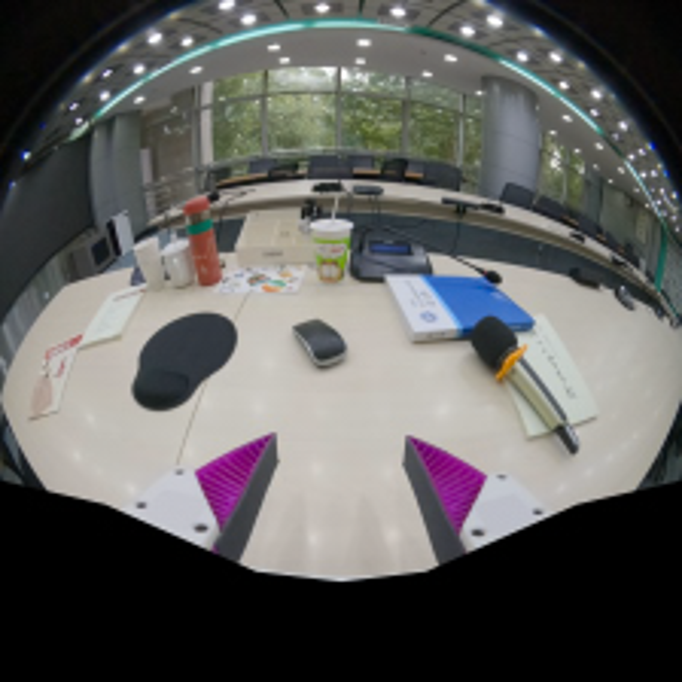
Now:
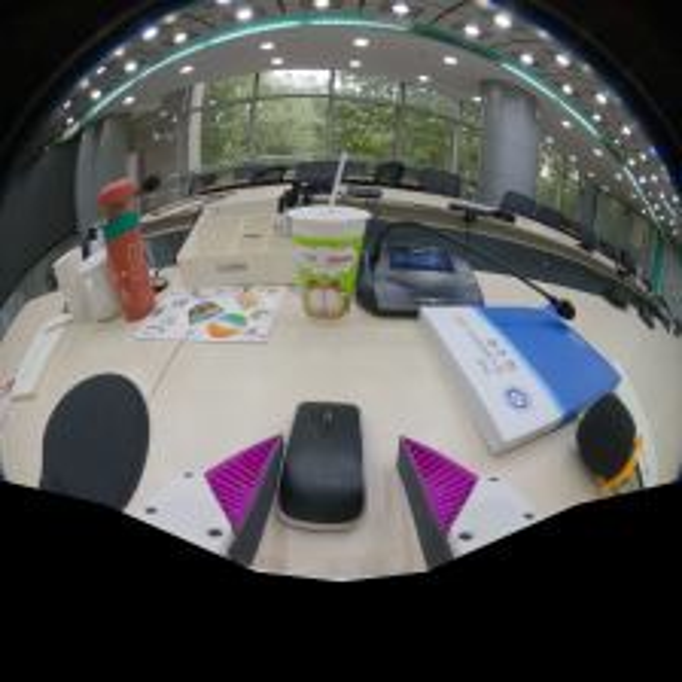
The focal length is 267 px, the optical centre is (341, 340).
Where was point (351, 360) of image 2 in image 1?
[343, 301]
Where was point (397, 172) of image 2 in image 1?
[400, 167]
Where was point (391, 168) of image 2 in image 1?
[394, 164]
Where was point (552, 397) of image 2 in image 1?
[454, 319]
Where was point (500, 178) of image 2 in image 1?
[501, 170]
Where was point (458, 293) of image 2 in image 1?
[413, 268]
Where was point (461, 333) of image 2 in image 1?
[405, 288]
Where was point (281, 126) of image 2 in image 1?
[291, 116]
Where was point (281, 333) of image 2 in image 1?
[306, 289]
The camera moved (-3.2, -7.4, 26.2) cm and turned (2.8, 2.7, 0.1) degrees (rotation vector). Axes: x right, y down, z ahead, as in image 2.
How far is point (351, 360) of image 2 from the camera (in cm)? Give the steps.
Match in image 1: (343, 301)
Lens distortion: small
Corrected for the turn = (343, 301) rotated by (-2.8, -2.7, -0.1) degrees = (330, 314)
Shift in y = 314 − 360 = -46 px
Pixels from centre = 314 − 340 = -26 px
Depth = (focal length × move down − pixels from centre × move ahead) ÷ shift = (267 × (-7.4) − (-26) × 26.2) ÷ (-46) = (-1975.8 − (-681.2)) ÷ (-46) = -1294.6 ÷ (-46) = 28.1 cm
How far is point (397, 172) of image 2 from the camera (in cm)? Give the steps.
Match in image 1: (400, 167)
Lens distortion: too large to triangulate
Depth ≈ 227.7 cm
